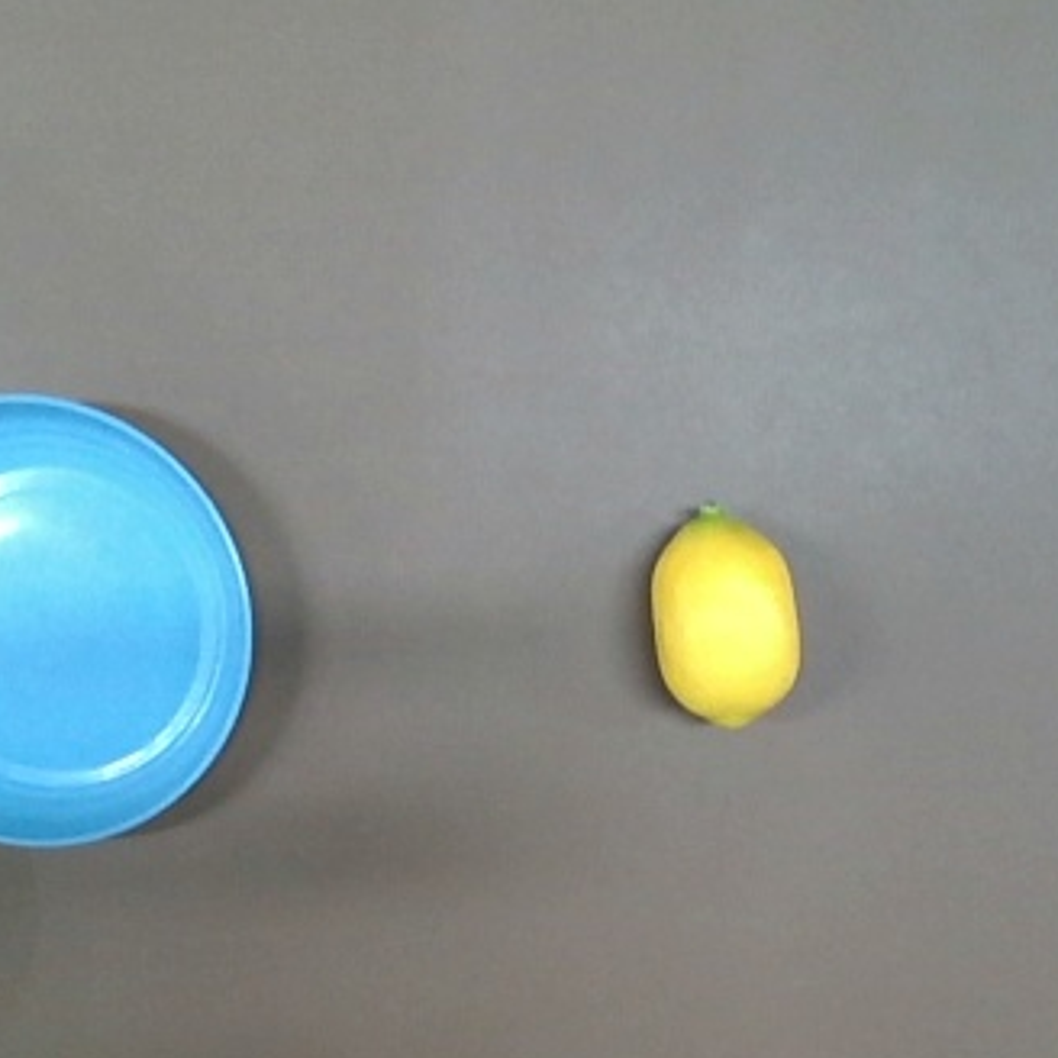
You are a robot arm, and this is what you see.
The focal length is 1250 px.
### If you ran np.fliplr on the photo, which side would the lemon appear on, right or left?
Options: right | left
left

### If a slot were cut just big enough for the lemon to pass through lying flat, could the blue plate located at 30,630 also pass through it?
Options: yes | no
no

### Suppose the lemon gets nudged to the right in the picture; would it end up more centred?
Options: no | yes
no

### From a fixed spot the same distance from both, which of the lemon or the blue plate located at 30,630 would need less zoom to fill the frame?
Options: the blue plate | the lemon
the blue plate

